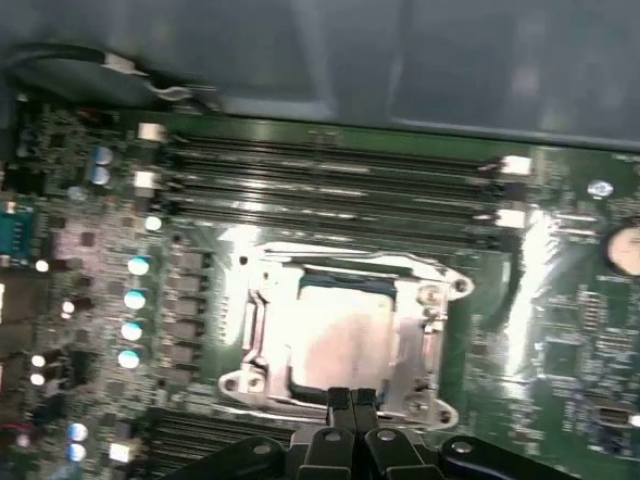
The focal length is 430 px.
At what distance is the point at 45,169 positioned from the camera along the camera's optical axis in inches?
7.90

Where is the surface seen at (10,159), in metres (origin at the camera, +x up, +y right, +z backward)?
(0.036, -0.140, -0.193)

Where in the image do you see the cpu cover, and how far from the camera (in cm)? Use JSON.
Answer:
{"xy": [342, 336], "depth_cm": 17.9}

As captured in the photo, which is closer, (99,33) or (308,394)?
(99,33)

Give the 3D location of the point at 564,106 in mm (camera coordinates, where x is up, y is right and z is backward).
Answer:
(44, 81, -141)

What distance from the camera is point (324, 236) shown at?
0.612ft

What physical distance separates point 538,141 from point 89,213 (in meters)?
0.200

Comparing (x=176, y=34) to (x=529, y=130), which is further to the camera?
(x=529, y=130)

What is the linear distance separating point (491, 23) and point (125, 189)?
0.165m

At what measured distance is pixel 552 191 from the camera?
17.8cm

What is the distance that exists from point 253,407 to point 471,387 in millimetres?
94

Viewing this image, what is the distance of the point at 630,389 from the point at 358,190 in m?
0.140

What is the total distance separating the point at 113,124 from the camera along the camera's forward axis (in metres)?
0.198

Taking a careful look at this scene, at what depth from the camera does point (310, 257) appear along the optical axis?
7.32 inches

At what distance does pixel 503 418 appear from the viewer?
0.591 ft

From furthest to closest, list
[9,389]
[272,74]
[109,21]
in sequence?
[9,389] → [272,74] → [109,21]

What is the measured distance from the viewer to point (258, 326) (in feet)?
0.608

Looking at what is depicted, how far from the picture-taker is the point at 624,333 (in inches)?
6.91
